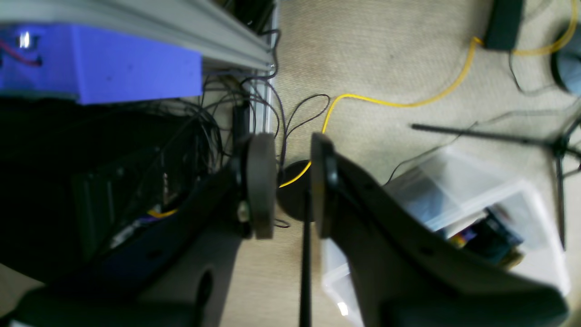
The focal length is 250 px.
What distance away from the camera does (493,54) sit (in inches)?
26.82

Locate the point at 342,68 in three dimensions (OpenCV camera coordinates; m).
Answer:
(0.151, -0.276, 0.723)

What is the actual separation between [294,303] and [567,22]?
1.258 metres

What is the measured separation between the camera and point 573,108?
27.96 inches

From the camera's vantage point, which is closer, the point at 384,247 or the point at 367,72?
the point at 384,247

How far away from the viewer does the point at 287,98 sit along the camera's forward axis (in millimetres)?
762

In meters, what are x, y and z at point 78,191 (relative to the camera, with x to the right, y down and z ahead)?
(-0.322, 0.042, 0.374)

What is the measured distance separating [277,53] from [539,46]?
72.2 cm

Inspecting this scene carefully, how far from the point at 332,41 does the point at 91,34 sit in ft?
2.200

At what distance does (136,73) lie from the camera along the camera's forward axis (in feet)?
0.546

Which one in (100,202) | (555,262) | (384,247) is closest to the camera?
(384,247)

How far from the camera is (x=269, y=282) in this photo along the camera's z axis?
100.3 centimetres

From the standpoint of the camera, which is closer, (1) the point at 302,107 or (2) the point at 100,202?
(2) the point at 100,202

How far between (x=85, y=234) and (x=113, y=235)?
0.205ft

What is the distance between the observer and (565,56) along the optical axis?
65.6cm

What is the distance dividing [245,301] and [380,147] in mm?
832

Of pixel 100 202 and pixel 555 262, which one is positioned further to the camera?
pixel 555 262

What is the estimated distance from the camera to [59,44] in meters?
0.128

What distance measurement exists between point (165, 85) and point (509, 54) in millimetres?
888

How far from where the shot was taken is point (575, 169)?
0.763 metres

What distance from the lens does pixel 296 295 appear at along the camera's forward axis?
1.016 m

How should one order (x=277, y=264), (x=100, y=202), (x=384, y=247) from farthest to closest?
(x=277, y=264) > (x=100, y=202) > (x=384, y=247)

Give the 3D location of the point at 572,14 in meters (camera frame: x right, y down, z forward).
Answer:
(0.744, -0.395, 0.636)
